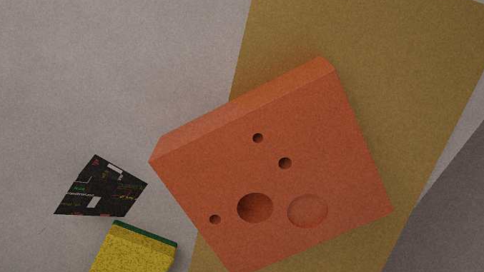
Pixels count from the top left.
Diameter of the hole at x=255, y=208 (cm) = 3.0
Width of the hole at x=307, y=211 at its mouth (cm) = 3.4
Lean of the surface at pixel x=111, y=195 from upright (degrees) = 54
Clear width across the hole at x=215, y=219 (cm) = 0.9
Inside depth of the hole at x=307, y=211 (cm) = 0.4
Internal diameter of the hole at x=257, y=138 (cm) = 0.8
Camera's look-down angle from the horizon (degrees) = 67
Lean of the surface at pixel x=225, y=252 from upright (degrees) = 90
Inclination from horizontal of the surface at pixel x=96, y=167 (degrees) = 90
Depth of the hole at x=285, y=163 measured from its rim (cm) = 1.8
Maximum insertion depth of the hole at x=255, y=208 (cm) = 2.1
